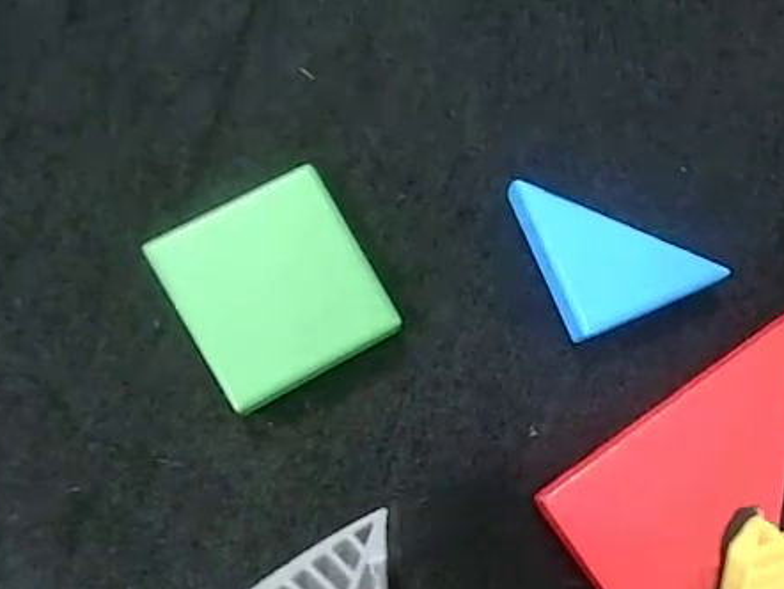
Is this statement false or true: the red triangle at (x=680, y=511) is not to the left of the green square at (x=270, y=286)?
true
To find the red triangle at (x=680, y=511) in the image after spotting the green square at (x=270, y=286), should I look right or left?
right
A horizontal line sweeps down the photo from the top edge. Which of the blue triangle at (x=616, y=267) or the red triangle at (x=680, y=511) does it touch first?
the blue triangle
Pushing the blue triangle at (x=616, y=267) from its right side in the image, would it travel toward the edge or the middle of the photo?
the middle
